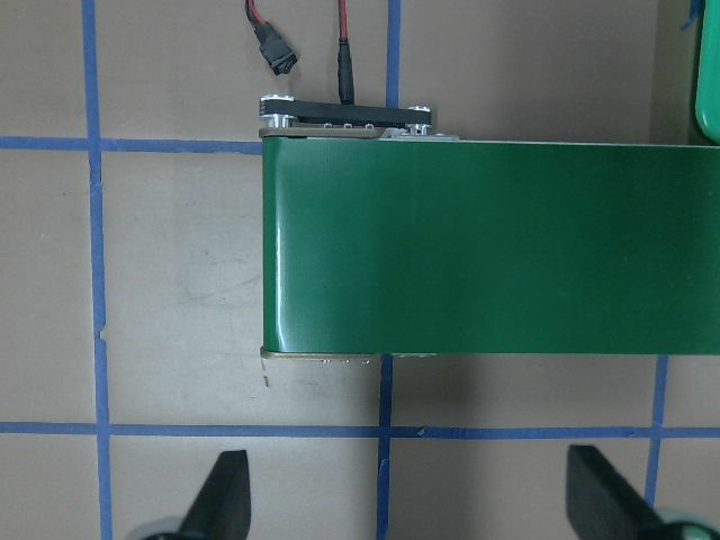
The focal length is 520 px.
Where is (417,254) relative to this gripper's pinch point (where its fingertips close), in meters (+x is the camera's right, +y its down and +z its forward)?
(0.026, -0.070, 0.205)

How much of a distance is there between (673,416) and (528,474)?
0.14 m

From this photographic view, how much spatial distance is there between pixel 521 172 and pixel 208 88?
252 millimetres

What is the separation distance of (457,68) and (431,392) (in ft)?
0.89

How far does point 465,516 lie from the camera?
0.47 meters

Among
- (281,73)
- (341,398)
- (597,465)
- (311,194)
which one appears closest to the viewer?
(597,465)

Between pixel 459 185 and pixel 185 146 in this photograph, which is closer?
pixel 459 185

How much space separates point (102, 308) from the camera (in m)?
0.43

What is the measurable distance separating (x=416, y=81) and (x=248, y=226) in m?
0.18

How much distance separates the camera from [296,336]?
36.7 cm

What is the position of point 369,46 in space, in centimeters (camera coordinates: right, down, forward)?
(0.5, -18.0, 41.6)

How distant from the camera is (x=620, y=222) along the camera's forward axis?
369 millimetres

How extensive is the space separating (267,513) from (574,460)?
388 mm

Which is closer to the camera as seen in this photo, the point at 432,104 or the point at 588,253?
the point at 588,253

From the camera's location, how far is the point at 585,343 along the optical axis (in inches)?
14.77

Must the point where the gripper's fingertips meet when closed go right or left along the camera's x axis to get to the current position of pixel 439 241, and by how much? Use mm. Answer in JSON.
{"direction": "right", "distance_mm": 41}

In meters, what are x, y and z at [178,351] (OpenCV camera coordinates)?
(-0.156, 0.067, 0.441)

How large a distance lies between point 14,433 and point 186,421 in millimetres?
148

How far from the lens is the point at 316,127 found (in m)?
0.38

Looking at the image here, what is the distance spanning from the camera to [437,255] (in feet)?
1.20

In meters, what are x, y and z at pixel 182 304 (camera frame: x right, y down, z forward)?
(-0.151, 0.027, 0.437)

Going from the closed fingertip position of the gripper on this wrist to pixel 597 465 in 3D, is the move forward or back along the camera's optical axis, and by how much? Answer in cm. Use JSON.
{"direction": "back", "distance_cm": 3.1}

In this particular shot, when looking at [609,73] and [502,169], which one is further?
[609,73]

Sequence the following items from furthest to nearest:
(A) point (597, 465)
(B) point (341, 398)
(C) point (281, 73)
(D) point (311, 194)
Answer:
(B) point (341, 398) → (C) point (281, 73) → (D) point (311, 194) → (A) point (597, 465)

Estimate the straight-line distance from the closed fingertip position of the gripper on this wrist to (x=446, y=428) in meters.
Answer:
0.31

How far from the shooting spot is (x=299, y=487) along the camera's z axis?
18.06 inches

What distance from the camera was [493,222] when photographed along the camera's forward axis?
0.36 meters
